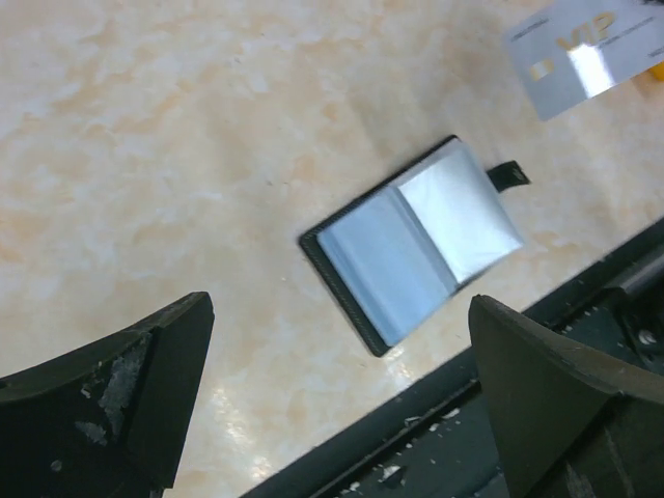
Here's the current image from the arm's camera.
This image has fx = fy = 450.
From this vantage point, how far off is the spot at 39,346? In mm, please. A rough figure will do. 259
camera to the spot at 322,314 distance pls
In mm, please. A rough figure will do. 315
If you measured from the camera, would the spot at 190,323 or the spot at 607,417 be closer? spot at 607,417
Depth reading at the spot at 268,287? In mm, please. A rough figure will do. 305
The spot at 131,362 and the spot at 585,59: how much farther off is the second one? In mm, please. A rough figure will do. 137
How far does the spot at 131,362 sit from the spot at 585,59? In mm, please. A rough figure will do. 254
